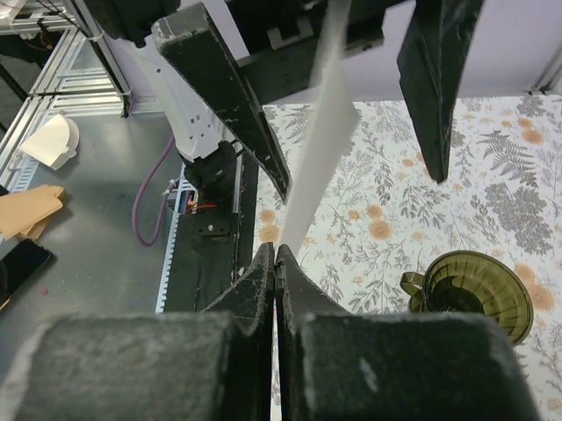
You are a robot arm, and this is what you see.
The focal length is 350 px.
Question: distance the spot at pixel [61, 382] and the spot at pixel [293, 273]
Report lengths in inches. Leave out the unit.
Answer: 3.2

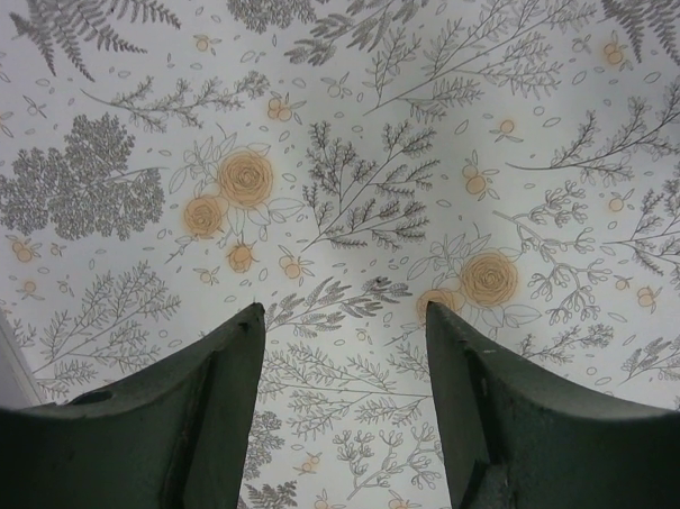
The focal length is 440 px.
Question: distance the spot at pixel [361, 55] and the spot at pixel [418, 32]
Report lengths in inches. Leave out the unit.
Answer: 1.6

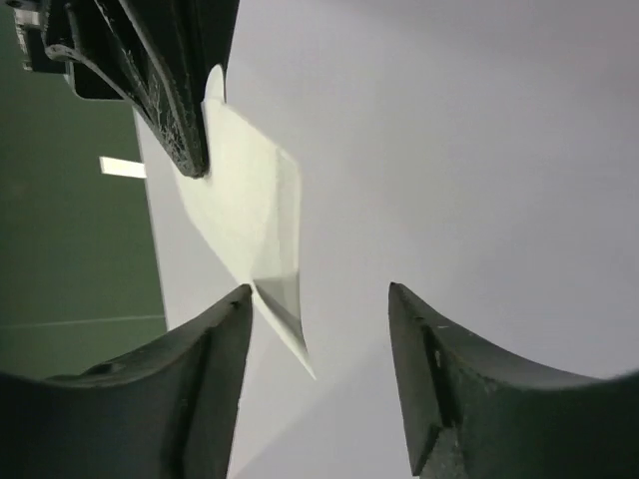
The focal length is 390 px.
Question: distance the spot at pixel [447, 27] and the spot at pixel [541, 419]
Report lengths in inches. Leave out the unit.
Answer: 27.0

